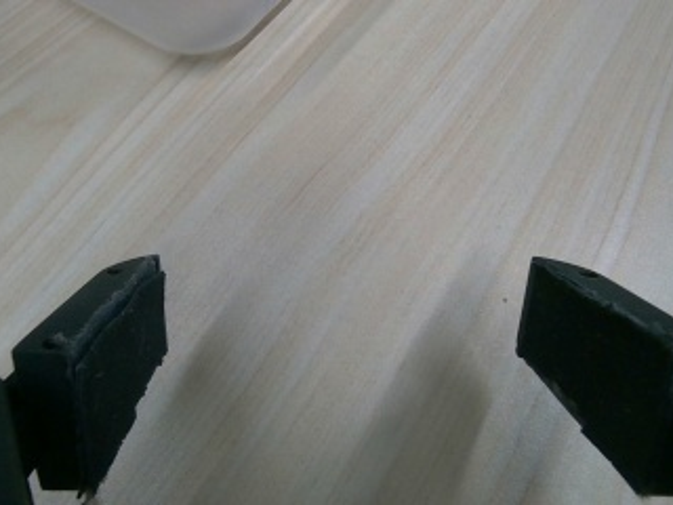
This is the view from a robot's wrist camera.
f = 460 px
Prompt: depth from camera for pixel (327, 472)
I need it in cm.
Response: around 10.6 cm

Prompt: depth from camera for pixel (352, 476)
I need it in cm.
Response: around 10.6 cm

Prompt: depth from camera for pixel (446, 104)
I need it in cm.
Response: around 15.1 cm

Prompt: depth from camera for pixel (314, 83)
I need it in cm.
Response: around 15.1 cm

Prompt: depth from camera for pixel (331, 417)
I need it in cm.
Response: around 11.1 cm

